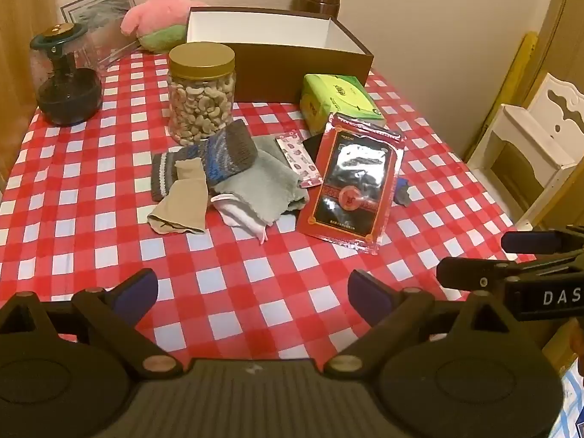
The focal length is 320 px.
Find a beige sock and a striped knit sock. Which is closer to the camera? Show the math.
Beige sock: at (180, 202), depth ~ 36.6 cm
Striped knit sock: at (204, 154), depth ~ 41.3 cm
Comparison: 36.6 < 41.3
Closer to the camera: beige sock
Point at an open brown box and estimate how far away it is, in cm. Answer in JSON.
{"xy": [304, 61], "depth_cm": 51.9}
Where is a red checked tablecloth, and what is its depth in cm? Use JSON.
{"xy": [90, 189], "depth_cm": 40.2}
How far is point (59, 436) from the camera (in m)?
0.03
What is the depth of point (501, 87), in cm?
129.0
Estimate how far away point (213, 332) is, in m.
0.29
